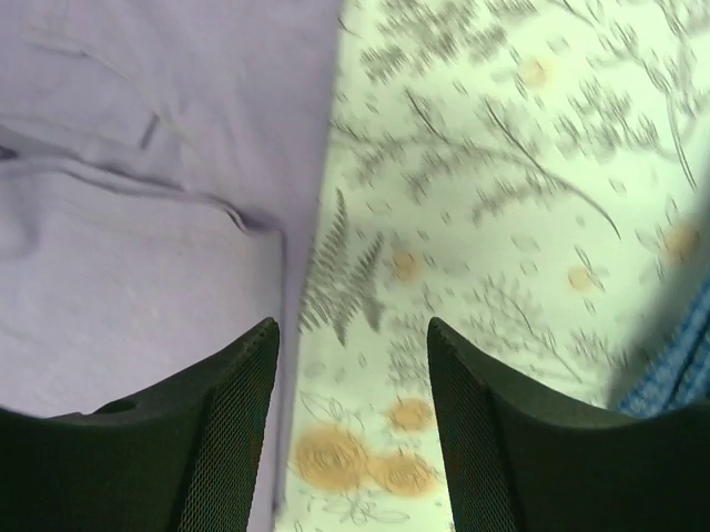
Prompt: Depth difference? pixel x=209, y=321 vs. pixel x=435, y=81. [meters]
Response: 0.051

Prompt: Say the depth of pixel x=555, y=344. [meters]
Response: 0.203

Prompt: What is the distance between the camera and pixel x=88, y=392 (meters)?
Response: 0.261

